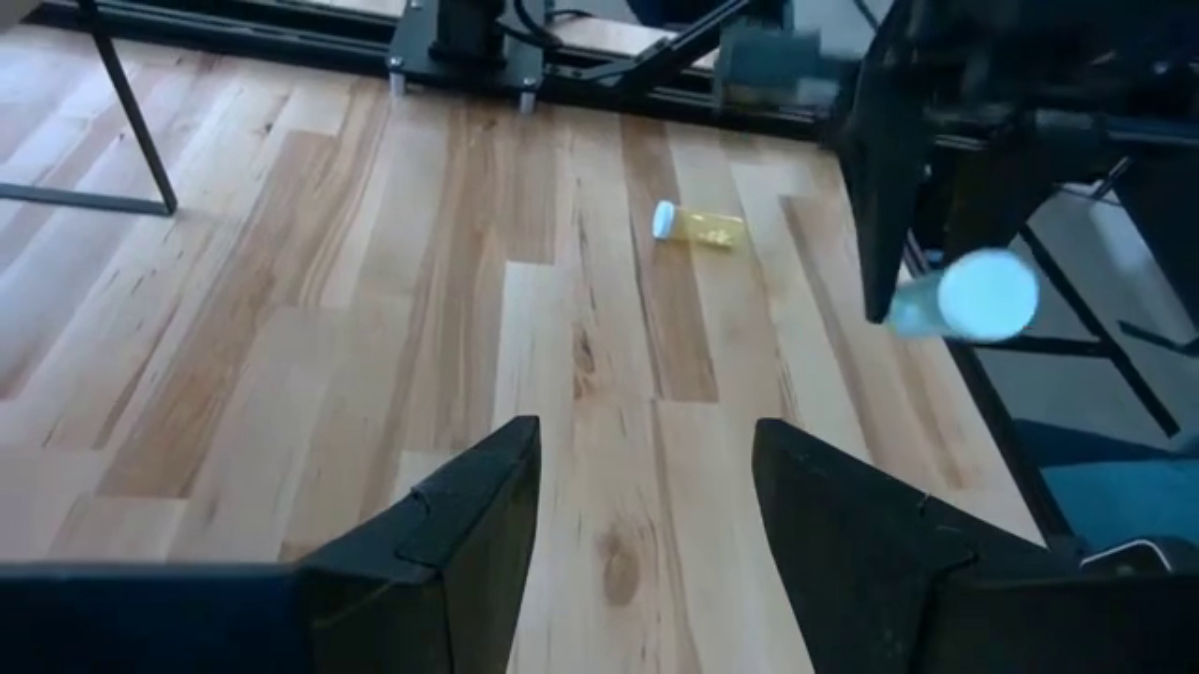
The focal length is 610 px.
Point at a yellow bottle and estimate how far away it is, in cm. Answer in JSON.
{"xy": [684, 225], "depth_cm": 43.9}
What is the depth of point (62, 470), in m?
0.265
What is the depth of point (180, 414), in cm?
29.1
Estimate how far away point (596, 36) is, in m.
0.582
